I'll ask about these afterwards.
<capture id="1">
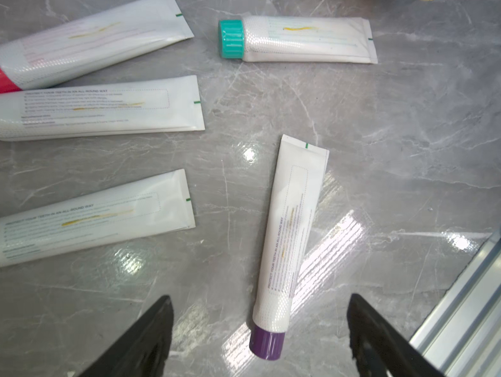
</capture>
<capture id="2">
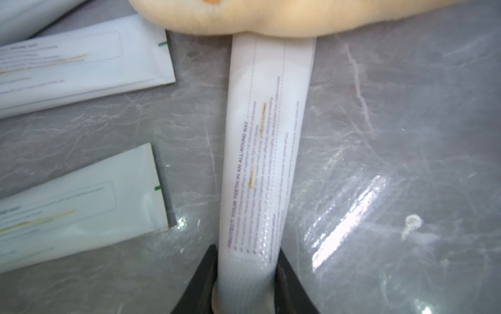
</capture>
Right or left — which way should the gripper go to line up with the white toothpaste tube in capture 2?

Left.

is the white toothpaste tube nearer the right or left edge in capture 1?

Left.

